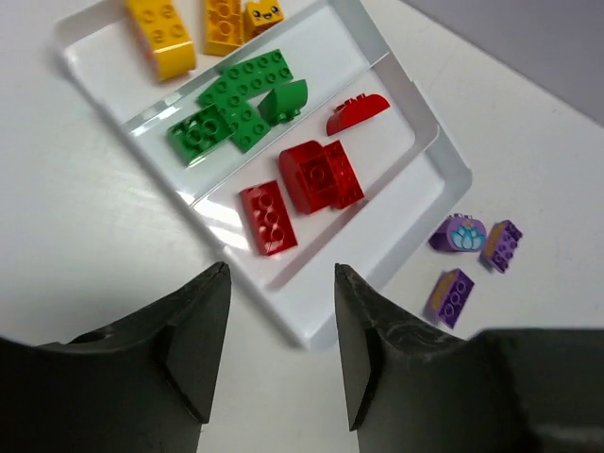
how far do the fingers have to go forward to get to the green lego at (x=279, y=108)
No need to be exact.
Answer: 204 mm.
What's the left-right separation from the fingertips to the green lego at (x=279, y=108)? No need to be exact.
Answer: Left by 9 mm.
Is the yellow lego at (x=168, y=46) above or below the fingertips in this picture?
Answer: Above.
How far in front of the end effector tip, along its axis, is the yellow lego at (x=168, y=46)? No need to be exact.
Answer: 211 mm.
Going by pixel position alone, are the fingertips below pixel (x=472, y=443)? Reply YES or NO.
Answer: NO.
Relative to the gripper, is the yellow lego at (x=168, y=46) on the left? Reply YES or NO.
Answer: YES.
